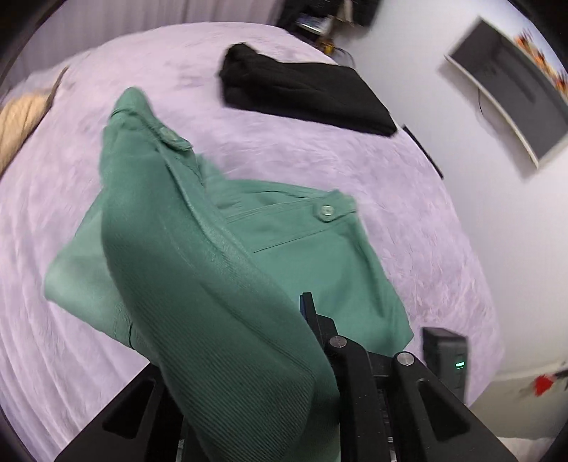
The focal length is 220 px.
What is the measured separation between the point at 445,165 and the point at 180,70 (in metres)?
1.333

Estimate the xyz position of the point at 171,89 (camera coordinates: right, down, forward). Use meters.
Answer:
(-0.282, -0.377, 0.392)

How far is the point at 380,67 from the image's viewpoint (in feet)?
3.362

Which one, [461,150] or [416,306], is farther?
[461,150]

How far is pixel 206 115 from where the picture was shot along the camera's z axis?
1.238 ft

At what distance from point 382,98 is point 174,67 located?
1.279 m

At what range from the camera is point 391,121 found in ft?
1.549

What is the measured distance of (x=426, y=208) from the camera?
0.422m

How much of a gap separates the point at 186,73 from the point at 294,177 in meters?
0.463

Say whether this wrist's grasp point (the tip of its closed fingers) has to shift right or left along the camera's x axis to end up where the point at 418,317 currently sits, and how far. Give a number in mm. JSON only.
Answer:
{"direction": "right", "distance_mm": 236}

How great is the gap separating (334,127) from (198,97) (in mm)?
325

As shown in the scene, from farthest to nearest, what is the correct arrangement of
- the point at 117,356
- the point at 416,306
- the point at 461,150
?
the point at 461,150 > the point at 416,306 > the point at 117,356

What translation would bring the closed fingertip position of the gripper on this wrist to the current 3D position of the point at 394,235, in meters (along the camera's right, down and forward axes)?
(0.204, -0.046, 0.248)

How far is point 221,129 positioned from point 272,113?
4.79 inches

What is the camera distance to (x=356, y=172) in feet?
1.364

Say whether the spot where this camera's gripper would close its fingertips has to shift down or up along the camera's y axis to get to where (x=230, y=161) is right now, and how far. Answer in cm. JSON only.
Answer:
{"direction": "up", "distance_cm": 16.9}

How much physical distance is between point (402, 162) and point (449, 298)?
333 mm

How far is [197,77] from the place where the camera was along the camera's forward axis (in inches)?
16.98

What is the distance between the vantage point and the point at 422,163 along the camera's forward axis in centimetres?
48.4

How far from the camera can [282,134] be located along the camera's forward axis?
403mm

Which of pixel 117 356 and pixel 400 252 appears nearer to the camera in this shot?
pixel 117 356

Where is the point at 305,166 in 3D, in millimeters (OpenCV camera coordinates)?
(36, -138, 385)

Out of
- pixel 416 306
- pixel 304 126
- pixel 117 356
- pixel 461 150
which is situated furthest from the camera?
pixel 461 150

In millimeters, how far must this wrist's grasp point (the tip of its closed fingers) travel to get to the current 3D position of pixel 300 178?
280

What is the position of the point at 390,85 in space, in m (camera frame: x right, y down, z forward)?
(0.677, -1.007, 1.041)

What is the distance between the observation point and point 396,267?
0.352 metres

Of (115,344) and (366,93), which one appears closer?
(115,344)
